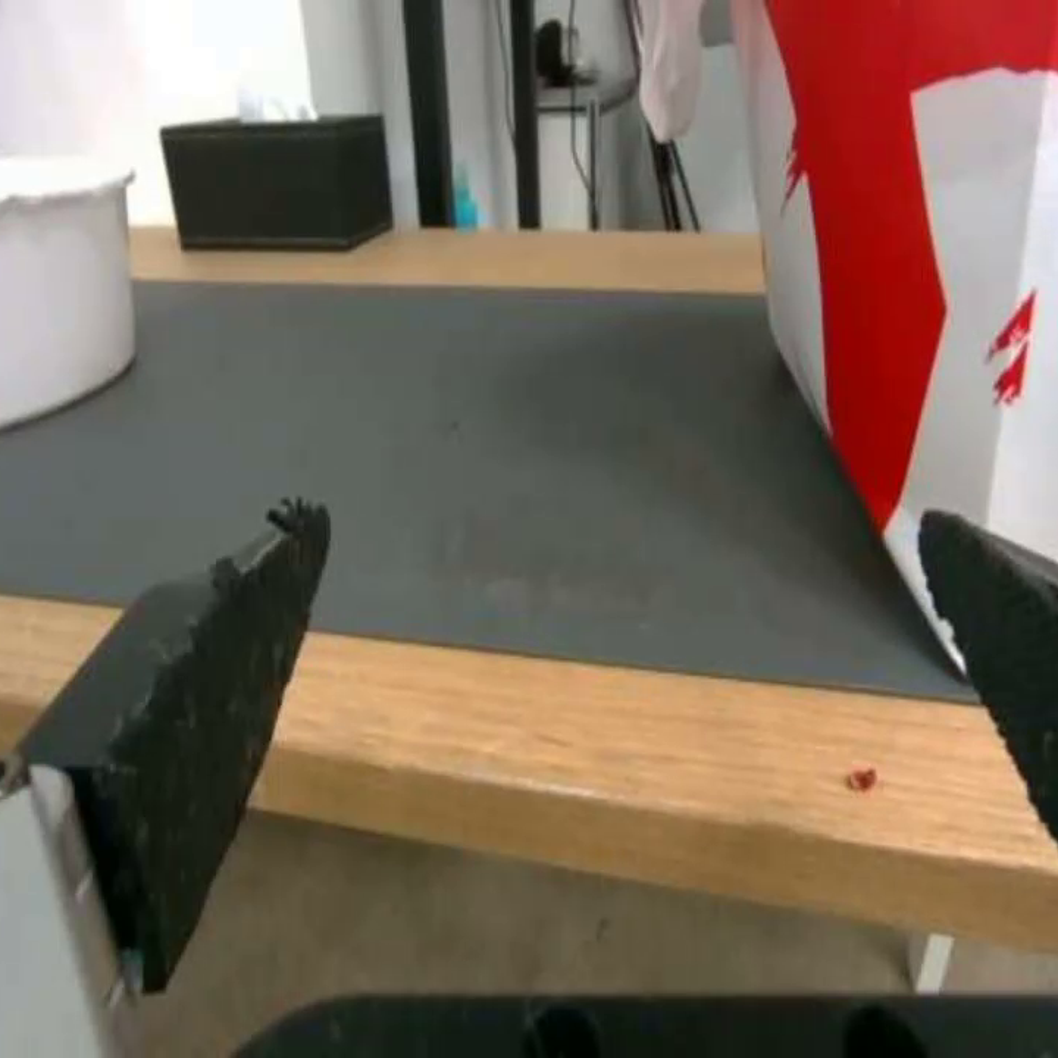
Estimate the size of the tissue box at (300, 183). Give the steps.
True size ≈ 23.2 cm
Edges: (170, 187), (388, 181)
Apparent size = √((388 − 170)² + (187 − 181)²) = 218 px
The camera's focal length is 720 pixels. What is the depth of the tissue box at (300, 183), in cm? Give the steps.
Distance from the camera = focal length × true size / apparent size = 720 × 23.2 / 218 = 76.6 cm
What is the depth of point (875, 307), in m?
0.242
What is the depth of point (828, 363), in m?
0.278
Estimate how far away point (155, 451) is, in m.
0.392
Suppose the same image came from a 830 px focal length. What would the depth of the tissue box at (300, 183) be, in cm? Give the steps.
Distance from the camera = focal length × true size / apparent size = 830 × 23.2 / 218 = 88.3 cm
